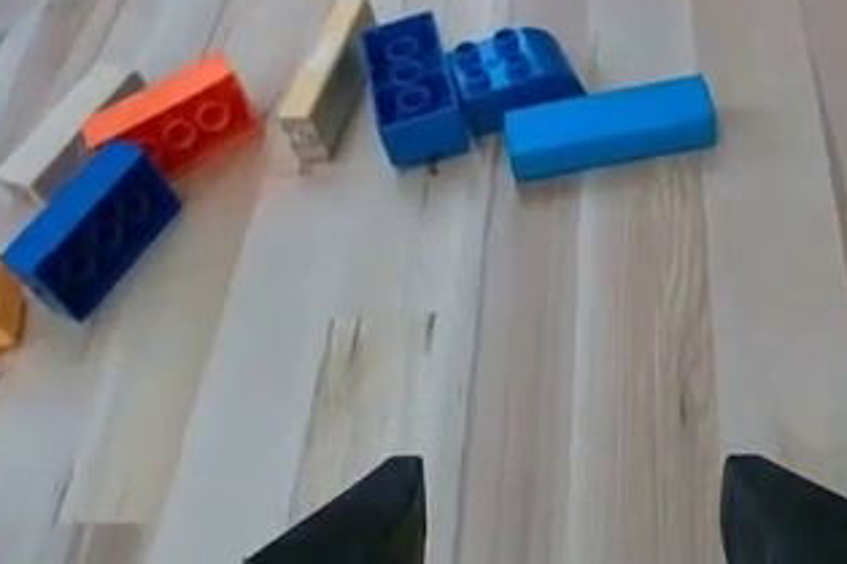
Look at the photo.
Give me the range from the camera to the blue brick near 109,214. Use cm. Answer in JSON.

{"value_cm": 33.1}

Give me the range from the camera to the orange block near 187,120. Use cm. Answer in JSON.

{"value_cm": 35.6}

Would a 7 centimetres slot accommodate the blue brick near 109,214 widthwise? Answer in JSON.

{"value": true}

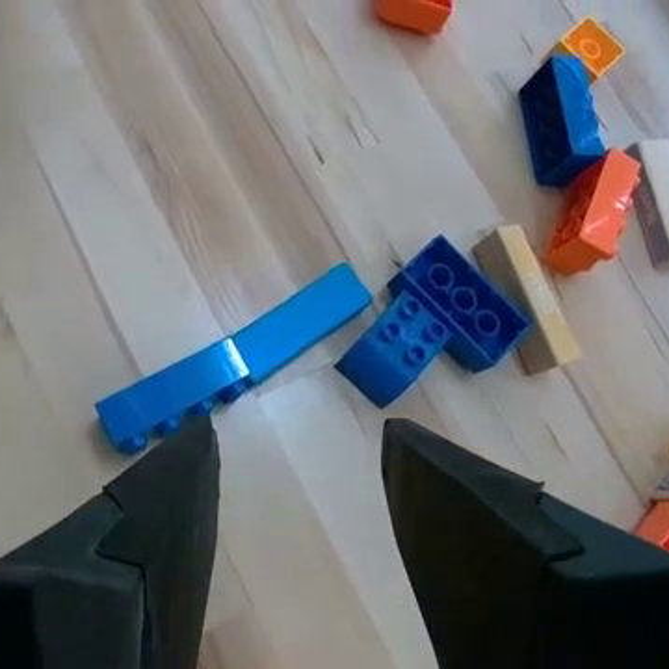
Give me the range from the camera to the blue block near 567,149. Use cm. Answer in JSON.

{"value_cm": 32.6}

Give me the range from the camera to the tan block near 547,350. Use cm. Answer in JSON.

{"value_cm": 29.8}

Would a 6 centimetres slot accommodate the blue block near 567,149 widthwise? Answer in JSON.

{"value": true}

